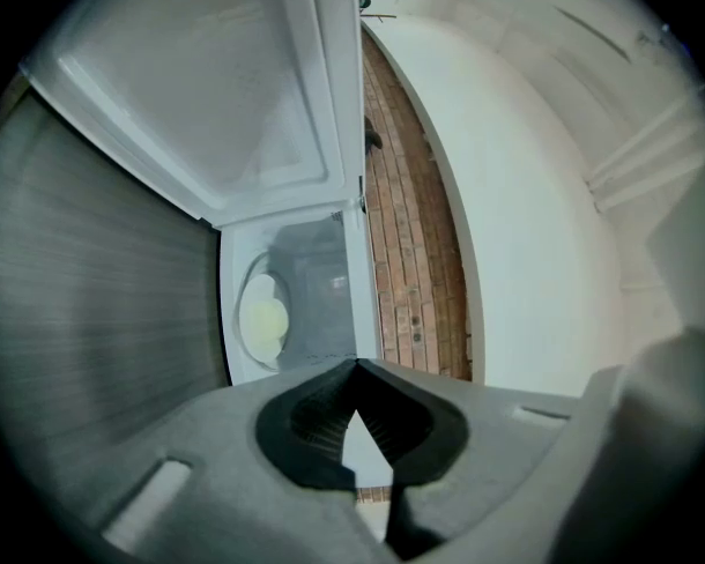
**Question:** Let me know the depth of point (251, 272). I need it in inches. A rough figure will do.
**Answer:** 11 inches.

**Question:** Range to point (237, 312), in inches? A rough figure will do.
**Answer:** 9 inches.

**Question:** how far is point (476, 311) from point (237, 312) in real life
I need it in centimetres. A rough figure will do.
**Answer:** 75 centimetres.

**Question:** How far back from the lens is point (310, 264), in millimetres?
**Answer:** 508 millimetres.

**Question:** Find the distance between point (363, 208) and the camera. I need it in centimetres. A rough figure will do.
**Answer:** 23 centimetres.

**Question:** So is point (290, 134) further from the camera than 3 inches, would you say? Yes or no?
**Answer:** Yes.

